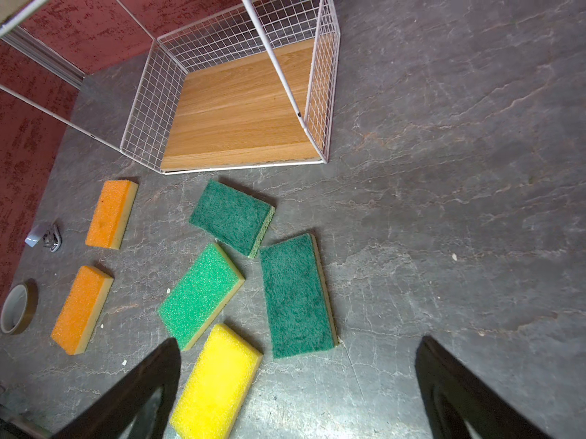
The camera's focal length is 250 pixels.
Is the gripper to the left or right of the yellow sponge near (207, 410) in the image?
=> Right.
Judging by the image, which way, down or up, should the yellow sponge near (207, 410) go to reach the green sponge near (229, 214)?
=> Up.
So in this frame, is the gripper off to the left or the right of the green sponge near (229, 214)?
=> Right.
